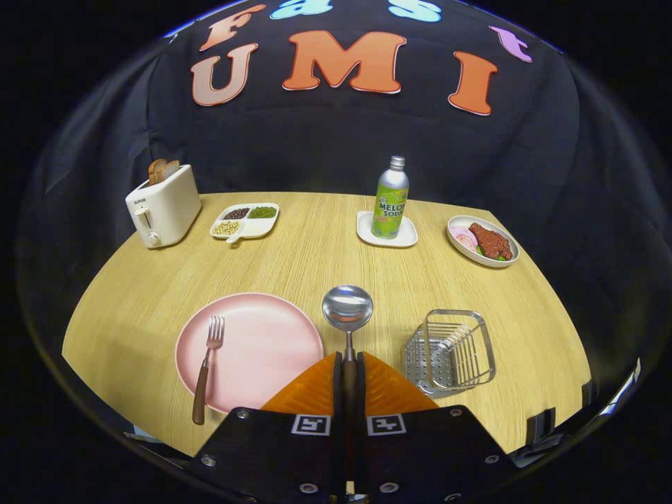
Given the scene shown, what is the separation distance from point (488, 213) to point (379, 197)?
0.479 metres

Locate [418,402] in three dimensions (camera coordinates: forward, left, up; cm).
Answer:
(7.4, -3.5, -7.5)

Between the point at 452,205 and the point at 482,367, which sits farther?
the point at 452,205

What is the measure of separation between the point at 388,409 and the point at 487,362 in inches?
10.71

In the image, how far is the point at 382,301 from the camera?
34.5 centimetres

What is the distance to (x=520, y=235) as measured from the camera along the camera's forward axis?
2.230 feet

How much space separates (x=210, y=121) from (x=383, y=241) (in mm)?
756

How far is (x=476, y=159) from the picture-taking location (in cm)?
57.0

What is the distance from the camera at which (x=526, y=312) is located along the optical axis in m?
0.304

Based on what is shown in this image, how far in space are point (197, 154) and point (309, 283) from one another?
30.09 inches

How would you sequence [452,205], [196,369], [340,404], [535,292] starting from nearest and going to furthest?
[340,404], [196,369], [535,292], [452,205]

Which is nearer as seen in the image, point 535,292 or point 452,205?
point 535,292

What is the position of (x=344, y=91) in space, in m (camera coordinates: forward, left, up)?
(0.495, -0.015, 0.524)

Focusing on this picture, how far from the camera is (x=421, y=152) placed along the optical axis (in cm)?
59.5

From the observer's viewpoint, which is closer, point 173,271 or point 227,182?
point 173,271

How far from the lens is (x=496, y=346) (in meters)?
0.256

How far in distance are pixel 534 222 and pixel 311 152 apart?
860 mm

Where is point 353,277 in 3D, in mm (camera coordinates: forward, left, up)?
(389, -29, -50)

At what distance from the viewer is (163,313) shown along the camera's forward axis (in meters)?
0.295

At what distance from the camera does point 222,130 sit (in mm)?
615

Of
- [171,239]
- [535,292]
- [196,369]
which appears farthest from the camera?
[171,239]

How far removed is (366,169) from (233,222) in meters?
0.426

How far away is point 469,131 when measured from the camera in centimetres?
51.1
